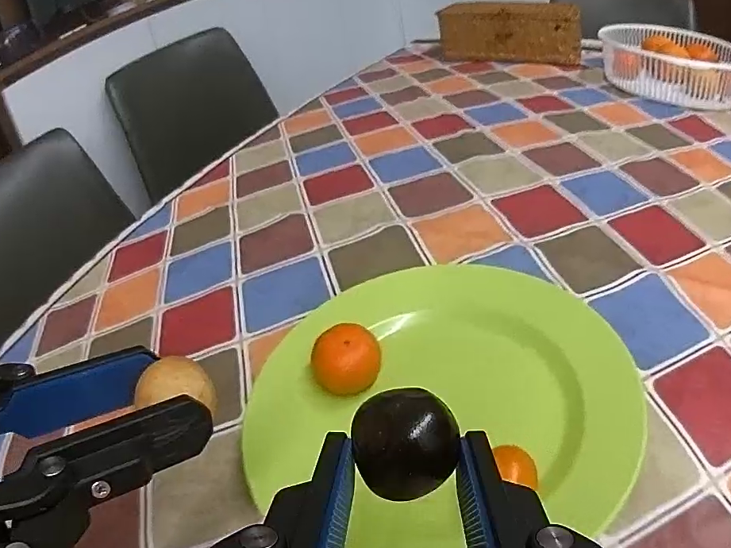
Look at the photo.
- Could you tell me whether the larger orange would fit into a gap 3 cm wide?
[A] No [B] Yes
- [A] No
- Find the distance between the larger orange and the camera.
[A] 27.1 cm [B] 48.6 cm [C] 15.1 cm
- [A] 27.1 cm
